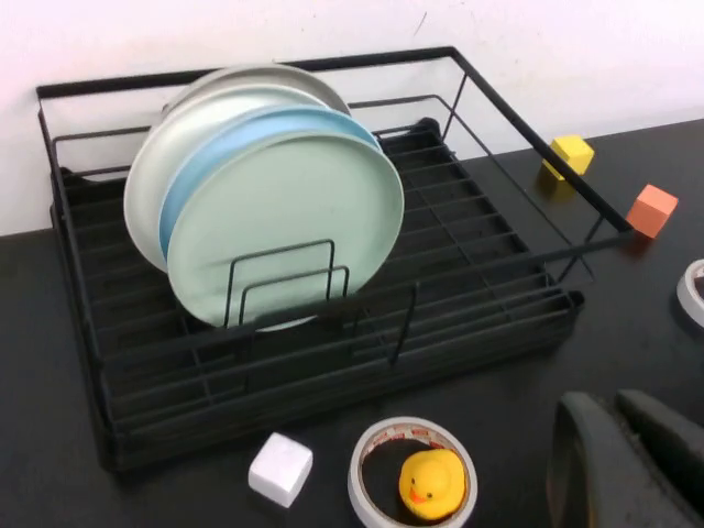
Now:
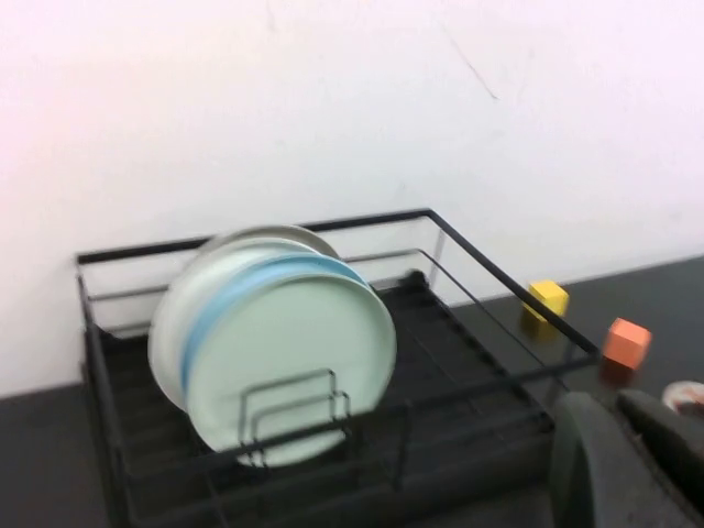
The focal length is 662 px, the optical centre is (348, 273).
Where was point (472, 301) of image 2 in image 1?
[487, 156]
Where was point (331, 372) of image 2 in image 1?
[331, 242]
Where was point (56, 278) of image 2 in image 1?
[15, 113]
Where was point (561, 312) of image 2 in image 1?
[585, 173]
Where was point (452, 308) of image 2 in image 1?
[466, 164]
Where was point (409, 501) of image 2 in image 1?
[407, 379]
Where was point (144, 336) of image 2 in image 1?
[122, 181]
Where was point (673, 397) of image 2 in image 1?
[693, 273]
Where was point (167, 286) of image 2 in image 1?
[146, 128]
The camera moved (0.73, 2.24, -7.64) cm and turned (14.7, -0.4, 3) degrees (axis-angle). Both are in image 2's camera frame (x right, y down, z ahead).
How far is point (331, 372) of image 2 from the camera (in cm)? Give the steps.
Same point in image 1: (331, 242)
Lens distortion: small
With the camera's turn undone = (331, 242) rotated by (-14.7, 0.4, -3) degrees = (338, 415)
Disparity in y = 415 - 372 = 43 px
Pixels from centre = 415 - 273 = 142 px
Depth = (focal length × move down - pixels from centre × move ahead) / disparity = (662 × 2.24 - 142 × (-7.64)) / 43 = (1482.88 - (-1084.88)) / 43 = 2567.76 / 43 = 59.7 cm
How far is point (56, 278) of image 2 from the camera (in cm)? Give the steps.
Same point in image 1: (15, 113)
Lens distortion: small
With the camera's turn undone = (15, 113) rotated by (-14.7, 0.4, -3) degrees = (26, 303)
Disparity in x = 26 - 56 = -30 px
Pixels from centre = 26 - 348 = -322 px
Depth = (focal length × move right - pixels from centre × move ahead) / disparity = (662 × 0.73 - (-322) × (-7.64)) / (-30) = (483.26 - 2460.08) / (-30) = -1976.82 / (-30) = 65.9 cm
